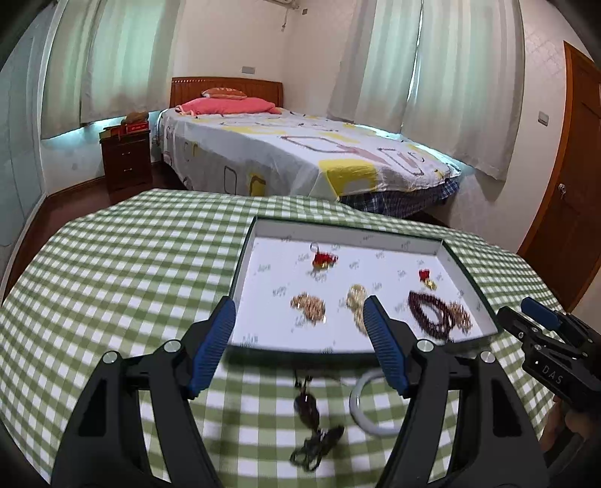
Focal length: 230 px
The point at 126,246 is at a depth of 27.9 cm.
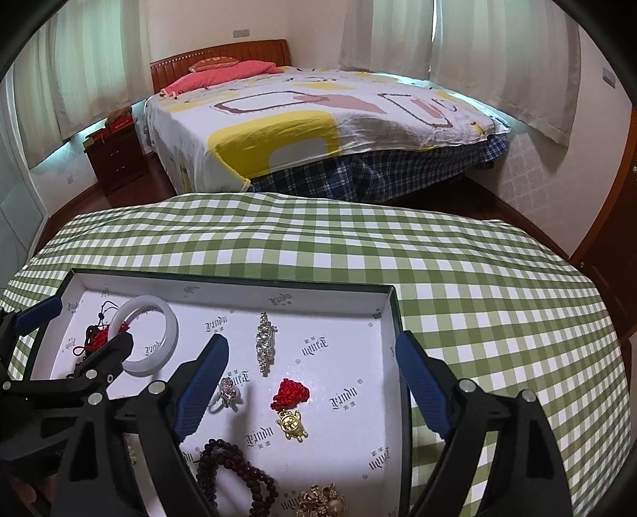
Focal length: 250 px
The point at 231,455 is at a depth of 10.9 cm.
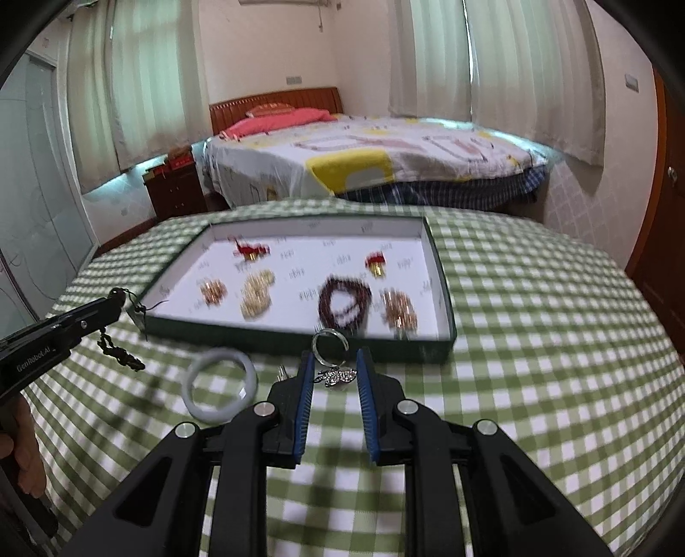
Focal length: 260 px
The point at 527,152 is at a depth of 94.3 cm.
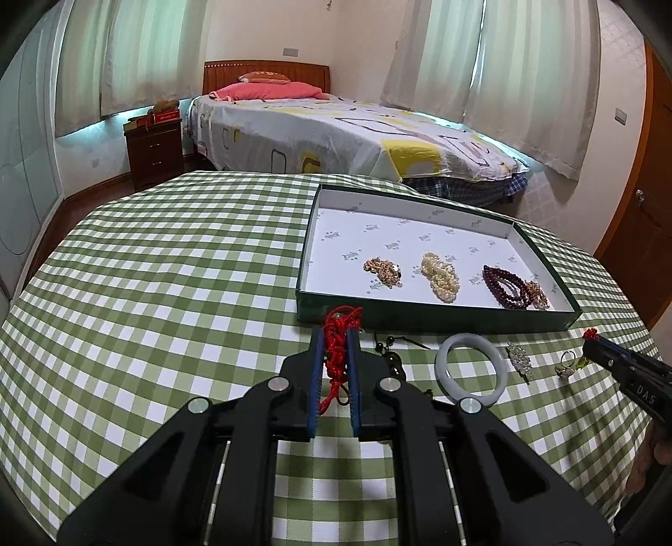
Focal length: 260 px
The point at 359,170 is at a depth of 53.5 cm.
